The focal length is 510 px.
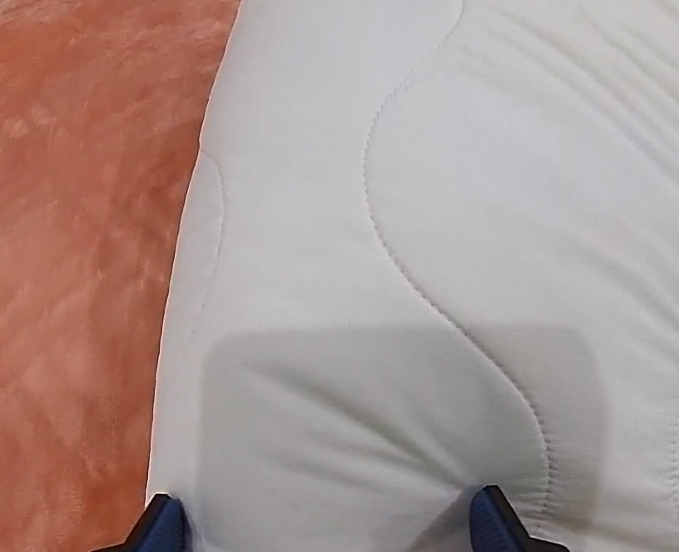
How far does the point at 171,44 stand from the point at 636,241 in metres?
0.360

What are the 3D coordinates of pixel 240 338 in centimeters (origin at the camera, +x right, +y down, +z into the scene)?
(-2.3, 1.4, 11.7)

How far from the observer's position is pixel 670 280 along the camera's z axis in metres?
0.117

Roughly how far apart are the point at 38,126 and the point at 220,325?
265mm

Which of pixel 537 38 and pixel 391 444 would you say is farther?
pixel 537 38

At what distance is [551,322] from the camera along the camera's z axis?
0.112 meters

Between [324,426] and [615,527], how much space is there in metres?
0.081

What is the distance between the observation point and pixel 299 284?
0.118 metres

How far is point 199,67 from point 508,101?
0.886ft

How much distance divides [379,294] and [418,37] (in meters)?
0.087

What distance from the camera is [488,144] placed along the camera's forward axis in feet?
0.410

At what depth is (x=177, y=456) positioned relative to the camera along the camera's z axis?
0.389ft

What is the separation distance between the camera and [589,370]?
11.0 centimetres

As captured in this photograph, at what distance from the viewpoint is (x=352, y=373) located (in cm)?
10.9

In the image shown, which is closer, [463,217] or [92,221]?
[463,217]

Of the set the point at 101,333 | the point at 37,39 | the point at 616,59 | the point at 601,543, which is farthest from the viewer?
the point at 37,39

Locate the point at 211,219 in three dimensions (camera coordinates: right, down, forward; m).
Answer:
(-0.036, -0.017, 0.141)

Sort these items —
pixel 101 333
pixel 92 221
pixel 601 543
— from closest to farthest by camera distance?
pixel 601 543, pixel 101 333, pixel 92 221

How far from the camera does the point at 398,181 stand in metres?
0.123

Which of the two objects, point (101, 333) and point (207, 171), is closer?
point (207, 171)

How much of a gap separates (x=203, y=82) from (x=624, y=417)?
31.6 centimetres

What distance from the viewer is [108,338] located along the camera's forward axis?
19.7 cm

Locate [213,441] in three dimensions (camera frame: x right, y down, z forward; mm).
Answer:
(-30, 38, 114)
